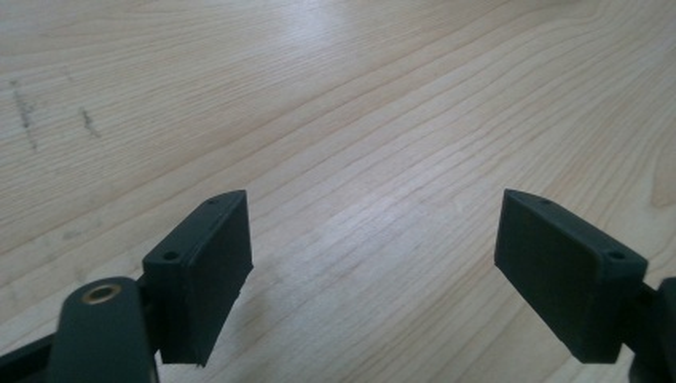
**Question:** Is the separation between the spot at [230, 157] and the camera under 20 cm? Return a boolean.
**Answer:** true

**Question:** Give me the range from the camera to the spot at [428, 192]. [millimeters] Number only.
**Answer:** 145

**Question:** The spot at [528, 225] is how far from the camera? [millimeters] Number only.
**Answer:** 85

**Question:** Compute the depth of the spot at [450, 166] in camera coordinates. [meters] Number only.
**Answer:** 0.152

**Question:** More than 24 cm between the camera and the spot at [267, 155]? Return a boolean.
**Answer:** false

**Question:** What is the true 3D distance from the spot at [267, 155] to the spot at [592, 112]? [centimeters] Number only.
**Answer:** 16.7

